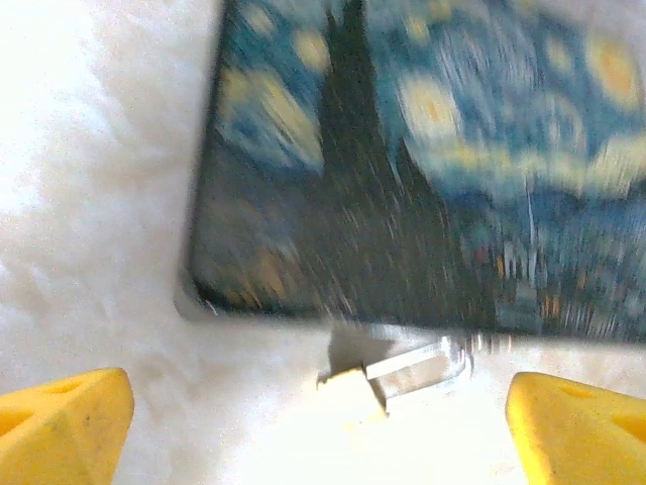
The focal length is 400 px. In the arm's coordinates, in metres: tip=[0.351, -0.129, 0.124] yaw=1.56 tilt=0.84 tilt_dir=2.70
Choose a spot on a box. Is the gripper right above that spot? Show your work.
Box: at (403, 152)
Going straight down, the gripper lands at: (223, 375)
Gap right in the image ≈ 0.044 m
Gap up in the image ≈ 0.084 m
Image right, in the arm's axes = (cos(yaw), sin(yaw)) = (cos(1.56), sin(1.56)) = (0.011, 1.000)
Image up, in the arm's axes = (-sin(yaw), cos(yaw)) = (-1.000, 0.011)
Move = gap right · image right + gap up · image up = 0.044 · (0.011, 1.000) + 0.084 · (-1.000, 0.011) = (-0.084, 0.045) m
Goal = tip + move = (0.351, -0.129) + (-0.084, 0.045) = (0.267, -0.084) m
Distance to move = √((-0.084)² + 0.045²) = 0.095 m
Lined up (within 0.02 m)? 0.095 ≥ 0.02, so no
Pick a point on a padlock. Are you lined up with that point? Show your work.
Padlock: at (352, 393)
Going straight down, the gripper lands at: (223, 375)
Gap right in the image ≈ 0.069 m
Gap up in the image ≈ -0.009 m
Image right, in the arm's axes = (cos(yaw), sin(yaw)) = (cos(1.56), sin(1.56)) = (0.011, 1.000)
Image up, in the arm's axes = (-sin(yaw), cos(yaw)) = (-1.000, 0.011)
Move = gap right · image right + gap up · image up = 0.069 · (0.011, 1.000) + (-0.009) · (-1.000, 0.011) = (0.010, 0.069) m
Goal = tip + move = (0.351, -0.129) + (0.010, 0.069) = (0.361, -0.060) m
Distance to move = √(0.010² + 0.069²) = 0.070 m
Lined up (within 0.02 m)? 0.070 ≥ 0.02, so no
